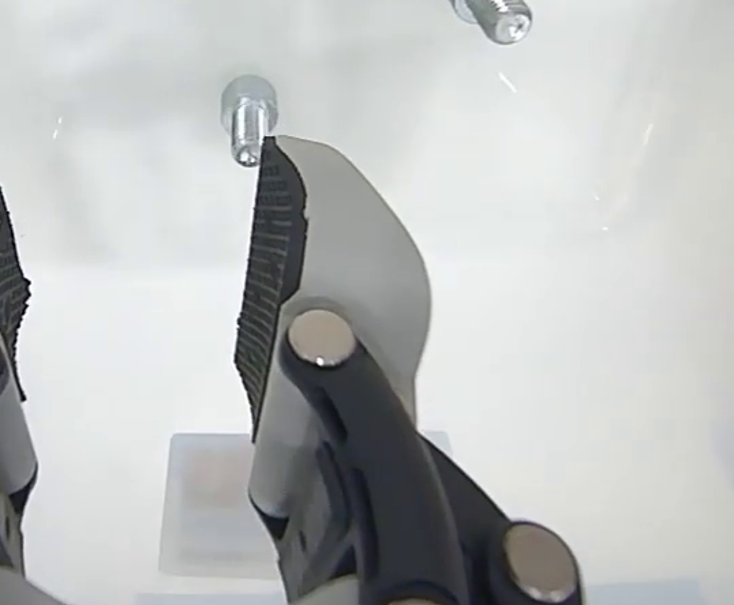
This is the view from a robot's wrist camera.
Query: How far is the surface at 324,22 from me, looking through this camera? Round it.
Result: The depth of the surface at 324,22 is 13 cm.
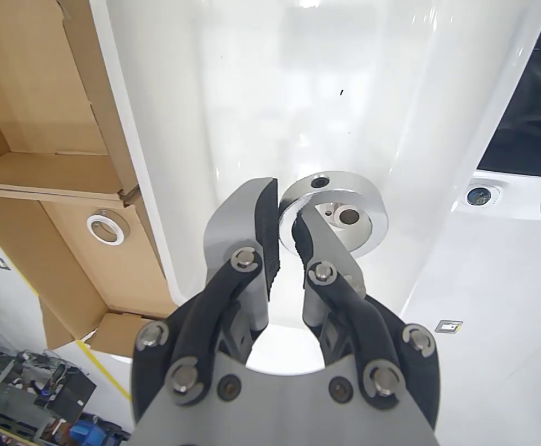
Query: How far is the surface at 531,397 from me, looking through this camera? Round it.
Result: The depth of the surface at 531,397 is 213 cm.
